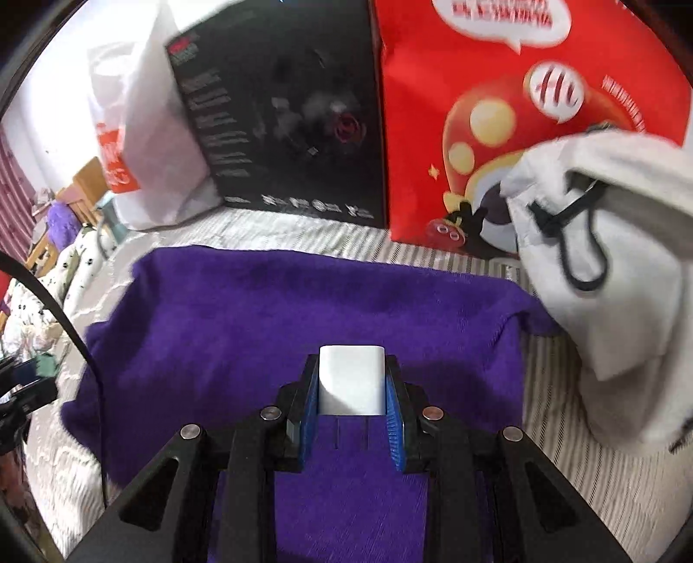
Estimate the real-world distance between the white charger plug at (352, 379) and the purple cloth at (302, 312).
10.3 centimeters

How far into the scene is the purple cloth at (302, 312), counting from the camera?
19.3 centimeters

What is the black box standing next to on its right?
The red bag

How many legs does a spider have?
Eight legs

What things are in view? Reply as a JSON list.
["white plug held in gripper", "purple cloth", "black box", "red cartoon bag", "white plastic bag", "pale fabric bag with black cord", "striped bedspread", "curtain"]

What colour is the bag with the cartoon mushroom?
The bag with the cartoon mushroom is red.

